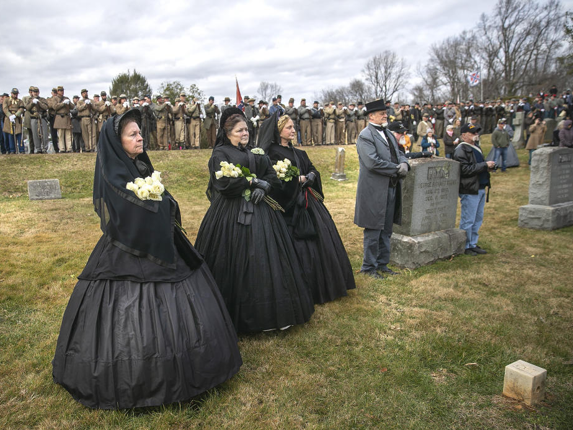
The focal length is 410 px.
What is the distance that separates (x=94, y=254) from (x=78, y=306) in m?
0.35

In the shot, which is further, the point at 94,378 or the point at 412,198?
the point at 412,198

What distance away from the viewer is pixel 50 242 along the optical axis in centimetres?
673

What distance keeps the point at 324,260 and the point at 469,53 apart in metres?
48.9

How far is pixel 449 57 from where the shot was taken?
47.8 m

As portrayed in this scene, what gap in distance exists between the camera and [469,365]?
135 inches

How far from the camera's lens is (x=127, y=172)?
279 cm

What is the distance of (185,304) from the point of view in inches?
107

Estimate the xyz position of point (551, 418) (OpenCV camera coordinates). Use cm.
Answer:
(178, 136, 277)

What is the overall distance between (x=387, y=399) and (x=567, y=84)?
53195 millimetres

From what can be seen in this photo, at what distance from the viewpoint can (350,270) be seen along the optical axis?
484 cm

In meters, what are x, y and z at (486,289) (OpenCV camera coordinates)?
(2.48, 0.92, 5.13)

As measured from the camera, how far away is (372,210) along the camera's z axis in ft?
17.4

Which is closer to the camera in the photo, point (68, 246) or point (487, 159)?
point (68, 246)

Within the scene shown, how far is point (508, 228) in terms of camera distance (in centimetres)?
823

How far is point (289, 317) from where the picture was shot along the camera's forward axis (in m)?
3.72

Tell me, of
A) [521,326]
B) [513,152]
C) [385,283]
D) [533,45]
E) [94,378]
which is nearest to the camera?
[94,378]

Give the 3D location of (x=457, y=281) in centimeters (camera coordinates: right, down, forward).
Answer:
(224, 87, 540)

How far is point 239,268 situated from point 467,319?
2.43 m

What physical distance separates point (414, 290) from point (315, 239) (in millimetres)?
1496

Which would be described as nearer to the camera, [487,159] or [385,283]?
[385,283]

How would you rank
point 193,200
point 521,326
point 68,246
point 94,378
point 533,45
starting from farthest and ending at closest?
point 533,45 → point 193,200 → point 68,246 → point 521,326 → point 94,378

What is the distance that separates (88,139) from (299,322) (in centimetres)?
1395
